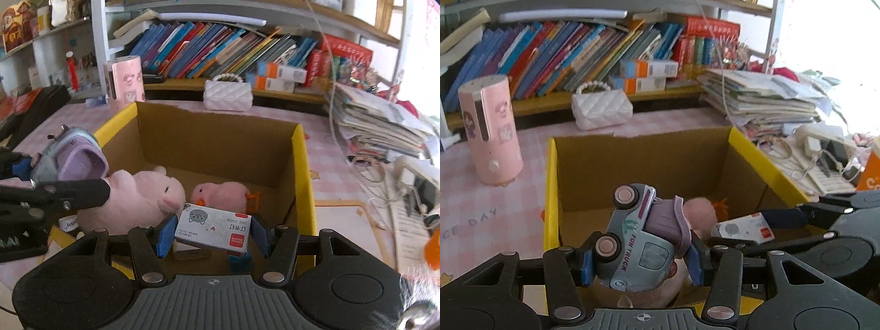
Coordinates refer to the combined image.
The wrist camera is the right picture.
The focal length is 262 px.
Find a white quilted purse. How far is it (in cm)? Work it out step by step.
Pixel: (602, 109)
Opposite edges: (572, 109), (628, 98)
Apparent span = √((628 − 572)² + (109 − 98)²) = 57 px
True span ≈ 12.6 cm
Distance = focal length × true span / apparent span = 262 × 12.6 / 57 = 57.9 cm
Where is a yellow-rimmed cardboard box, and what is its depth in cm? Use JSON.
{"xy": [551, 184], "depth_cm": 22.3}
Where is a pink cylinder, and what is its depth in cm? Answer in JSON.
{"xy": [490, 132], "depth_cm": 32.9}
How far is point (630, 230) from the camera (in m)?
0.119
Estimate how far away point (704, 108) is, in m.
0.716
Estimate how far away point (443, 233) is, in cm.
28.5
